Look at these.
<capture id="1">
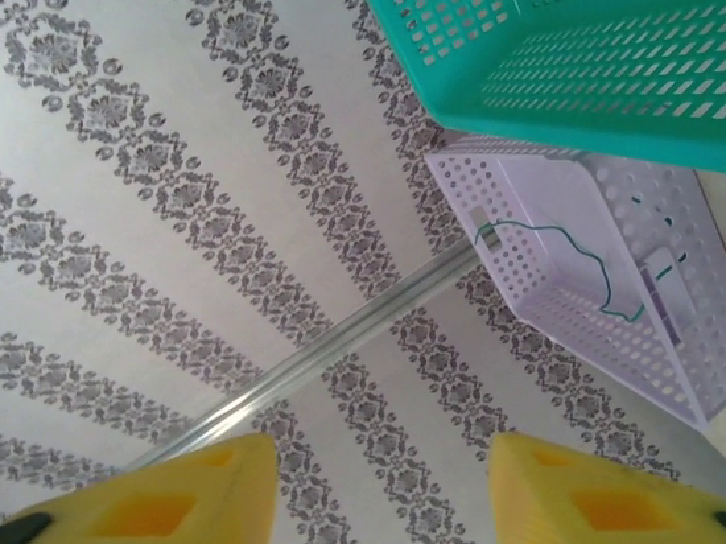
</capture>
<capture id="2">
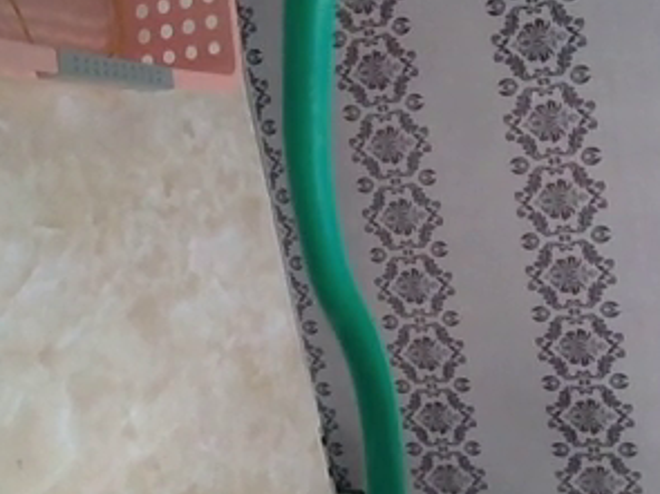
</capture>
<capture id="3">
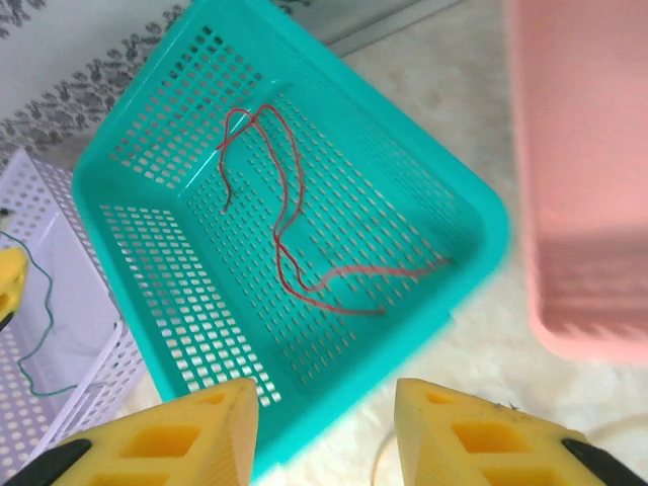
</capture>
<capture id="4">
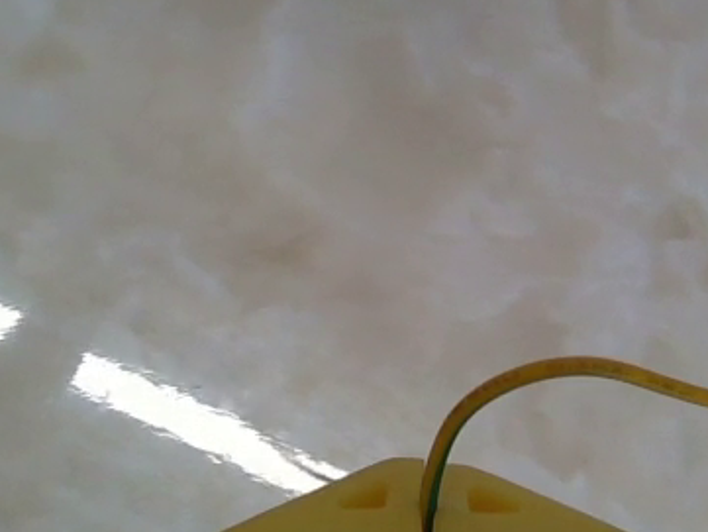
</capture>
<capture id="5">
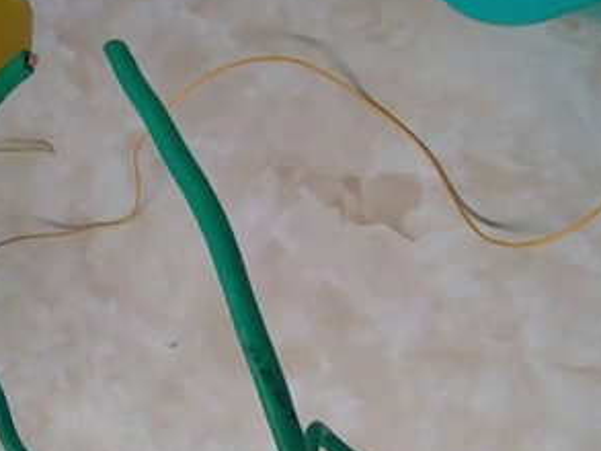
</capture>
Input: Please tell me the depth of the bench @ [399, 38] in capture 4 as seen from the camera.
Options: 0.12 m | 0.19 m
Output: 0.19 m
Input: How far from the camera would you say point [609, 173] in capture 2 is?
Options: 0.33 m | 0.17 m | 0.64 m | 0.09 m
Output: 0.64 m
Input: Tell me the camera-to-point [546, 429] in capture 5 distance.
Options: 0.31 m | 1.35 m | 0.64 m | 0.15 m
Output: 0.31 m
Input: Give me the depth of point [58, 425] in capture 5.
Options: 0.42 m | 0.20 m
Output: 0.42 m
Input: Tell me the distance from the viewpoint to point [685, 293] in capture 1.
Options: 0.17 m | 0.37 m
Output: 0.37 m
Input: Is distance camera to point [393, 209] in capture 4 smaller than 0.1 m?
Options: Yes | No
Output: No
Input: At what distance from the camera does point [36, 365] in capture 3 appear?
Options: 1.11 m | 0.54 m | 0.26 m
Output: 0.54 m
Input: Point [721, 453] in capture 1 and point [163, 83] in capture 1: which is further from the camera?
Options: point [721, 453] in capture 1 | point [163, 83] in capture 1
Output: point [721, 453] in capture 1
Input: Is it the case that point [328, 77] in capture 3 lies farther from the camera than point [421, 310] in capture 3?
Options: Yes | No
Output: Yes
